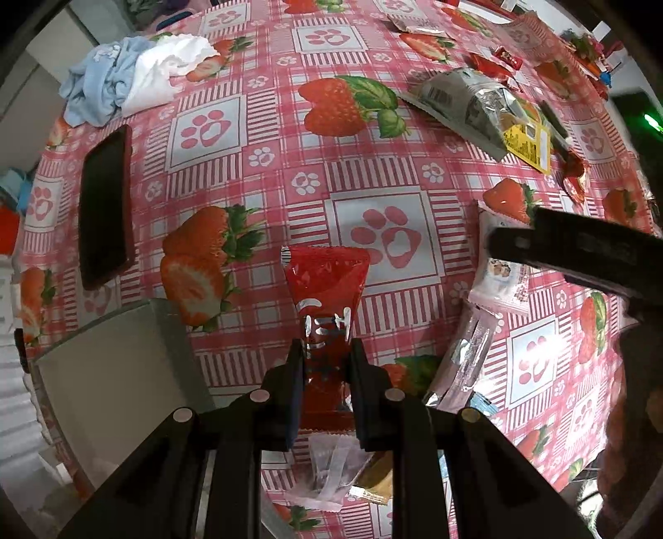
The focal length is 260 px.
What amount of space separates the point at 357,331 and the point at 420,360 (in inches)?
2.04

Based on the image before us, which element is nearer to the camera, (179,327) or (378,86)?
(179,327)

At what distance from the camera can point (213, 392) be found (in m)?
0.164

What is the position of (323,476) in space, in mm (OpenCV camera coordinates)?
(-2, 133, 138)

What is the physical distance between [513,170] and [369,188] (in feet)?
0.510

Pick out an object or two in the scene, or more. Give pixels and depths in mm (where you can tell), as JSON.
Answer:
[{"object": "blue-white cloth", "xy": [128, 78]}, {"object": "long pink stick packet", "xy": [463, 360], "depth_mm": 155}, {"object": "strawberry tablecloth", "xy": [248, 202], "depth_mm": 173}, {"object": "grey box", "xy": [111, 373]}, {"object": "red snack packet", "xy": [325, 290], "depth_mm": 103}, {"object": "black phone", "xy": [103, 216]}]

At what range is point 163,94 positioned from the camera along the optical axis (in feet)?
0.537

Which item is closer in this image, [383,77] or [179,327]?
[179,327]

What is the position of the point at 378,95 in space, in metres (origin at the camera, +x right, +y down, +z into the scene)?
(0.048, -0.169, 0.181)

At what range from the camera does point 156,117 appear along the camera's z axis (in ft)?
0.586

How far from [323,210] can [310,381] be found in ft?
0.381

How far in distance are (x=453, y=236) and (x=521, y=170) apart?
12.5 cm

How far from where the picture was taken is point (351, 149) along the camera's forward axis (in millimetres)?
177

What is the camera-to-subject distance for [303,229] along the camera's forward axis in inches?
6.78

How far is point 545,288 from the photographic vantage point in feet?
0.566

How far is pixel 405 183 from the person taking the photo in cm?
17.6

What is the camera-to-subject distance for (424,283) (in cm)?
17.1
